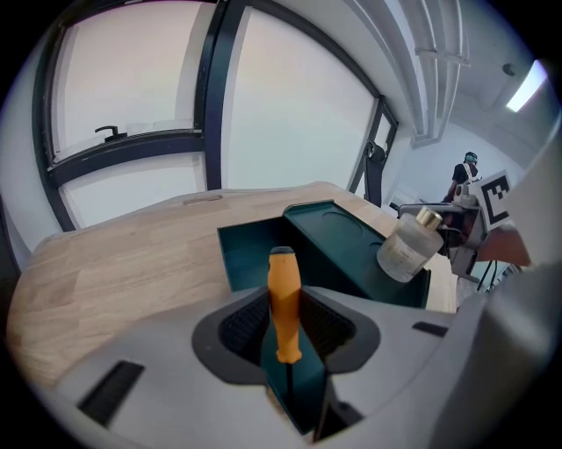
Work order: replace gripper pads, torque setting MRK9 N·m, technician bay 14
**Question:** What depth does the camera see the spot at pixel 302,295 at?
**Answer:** 10.0 centimeters

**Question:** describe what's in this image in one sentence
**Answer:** A wrist-camera view of a gripper holding an orange-handled tool over a dark green tray on a wooden table, with a glass bottle on the tray and frosted windows behind.

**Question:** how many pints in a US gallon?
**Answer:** 8 pints

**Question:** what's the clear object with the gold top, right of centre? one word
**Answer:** Bottle

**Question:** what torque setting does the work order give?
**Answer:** The torque setting is MRK9 N·m.

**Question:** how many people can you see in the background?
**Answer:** Just one

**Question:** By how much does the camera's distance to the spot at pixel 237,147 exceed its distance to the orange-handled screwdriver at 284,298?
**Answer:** 54.0 centimeters

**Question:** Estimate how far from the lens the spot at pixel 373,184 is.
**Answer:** 86.6 centimeters

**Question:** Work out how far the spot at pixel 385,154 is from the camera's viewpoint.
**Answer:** 91.7 centimeters

